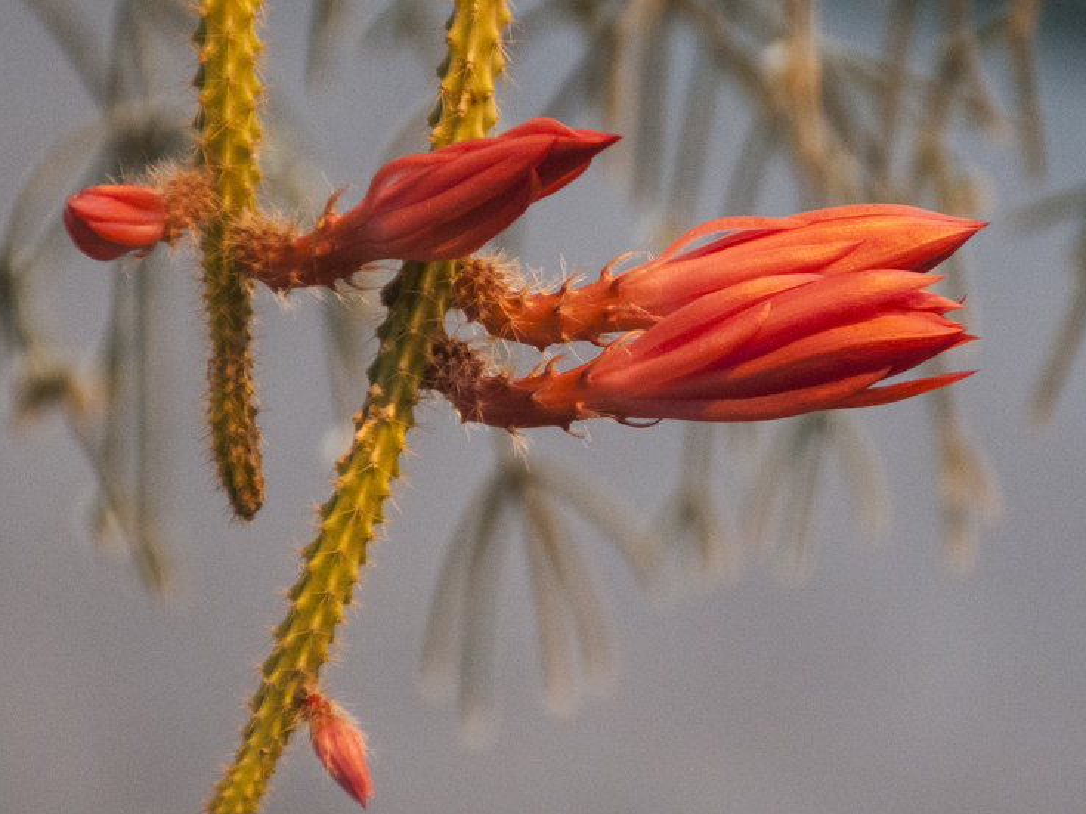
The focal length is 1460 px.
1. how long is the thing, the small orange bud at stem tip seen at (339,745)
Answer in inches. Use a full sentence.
The span of the small orange bud at stem tip seen at (339,745) along its longest direction is 0.7 in.
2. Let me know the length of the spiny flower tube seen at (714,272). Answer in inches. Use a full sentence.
Judging from the image, the spiny flower tube seen at (714,272) is about 2.8 in long.
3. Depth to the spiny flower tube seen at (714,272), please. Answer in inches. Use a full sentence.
The depth at the spiny flower tube seen at (714,272) is 7.7 in.
